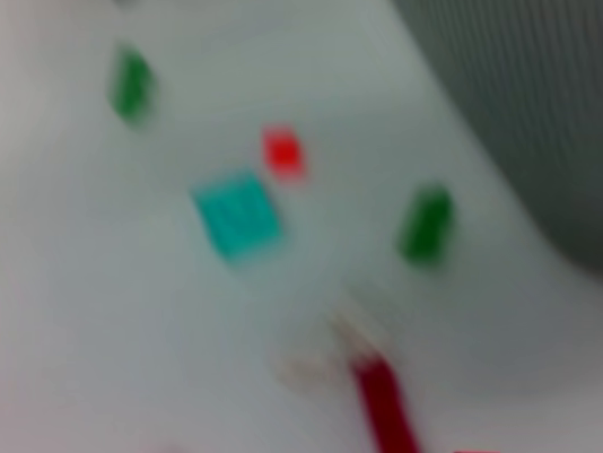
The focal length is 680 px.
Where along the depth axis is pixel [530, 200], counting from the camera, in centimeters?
31.5
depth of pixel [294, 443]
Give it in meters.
0.291
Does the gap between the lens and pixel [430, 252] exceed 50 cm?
no
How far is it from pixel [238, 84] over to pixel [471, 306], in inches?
6.6
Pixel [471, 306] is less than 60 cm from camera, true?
yes
